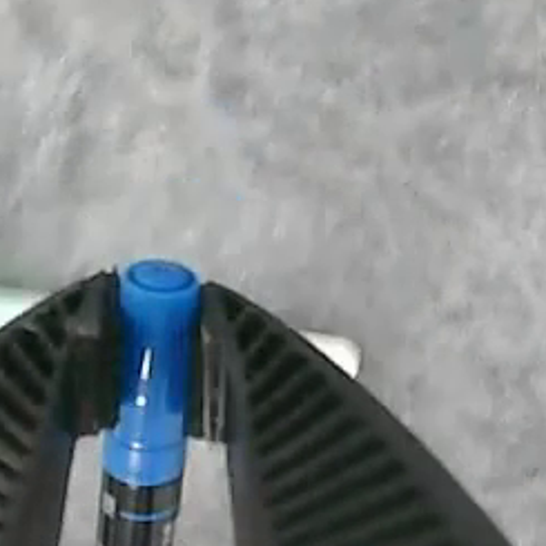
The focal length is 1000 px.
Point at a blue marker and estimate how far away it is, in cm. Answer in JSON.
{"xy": [143, 453], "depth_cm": 12.4}
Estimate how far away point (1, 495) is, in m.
0.093
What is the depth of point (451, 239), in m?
0.225
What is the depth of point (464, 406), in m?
0.237
